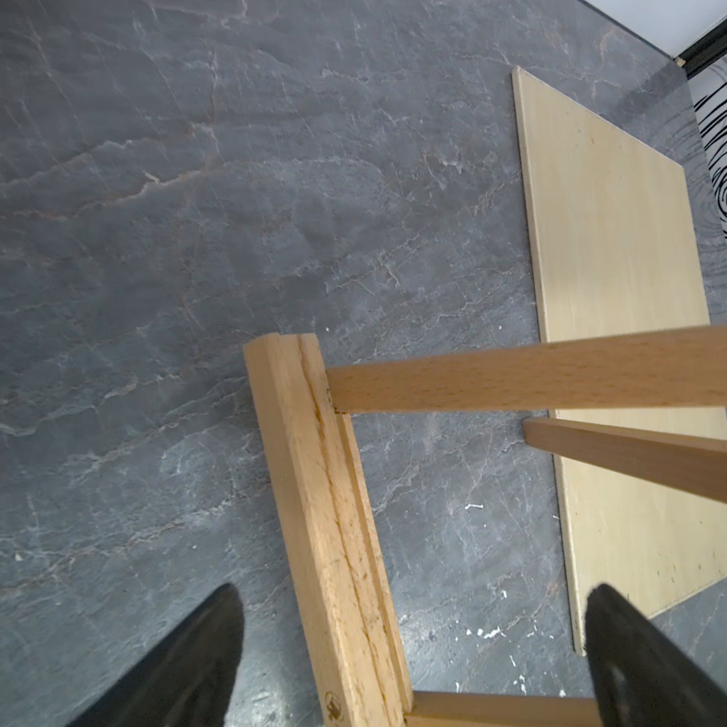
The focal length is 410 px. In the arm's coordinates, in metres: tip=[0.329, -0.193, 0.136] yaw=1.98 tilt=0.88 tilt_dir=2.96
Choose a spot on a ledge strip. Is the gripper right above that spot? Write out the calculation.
Ledge strip: pixel (328, 501)
Where the gripper would land: (311, 548)
Error right in the image ~ 0.006 m
Error up in the image ~ 0.015 m
Image right, in the arm's axes = (cos(yaw), sin(yaw)) = (cos(1.98), sin(1.98)) = (-0.398, 0.917)
Image up, in the arm's axes = (-sin(yaw), cos(yaw)) = (-0.917, -0.398)
Move = error right * image right + error up * image up = 0.006 * (-0.398, 0.917) + 0.015 * (-0.917, -0.398) = (-0.016, 0.000) m
Goal = tip + move = (0.329, -0.193) + (-0.016, 0.000) = (0.313, -0.193) m
Distance to move = sqrt((-0.016)**2 + 0.000**2) = 0.016 m
Lined up (within 0.02 m)? 0.016 < 0.02, so yes
